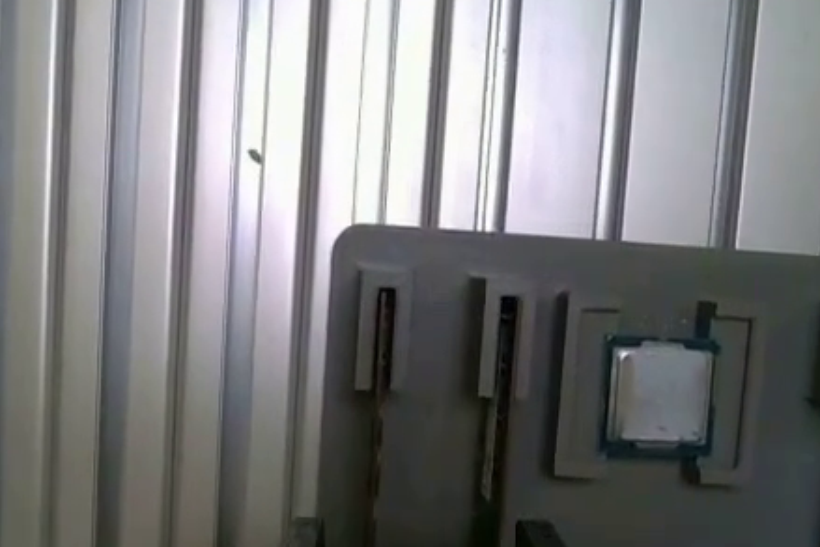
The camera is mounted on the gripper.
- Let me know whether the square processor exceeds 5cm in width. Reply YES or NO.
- NO
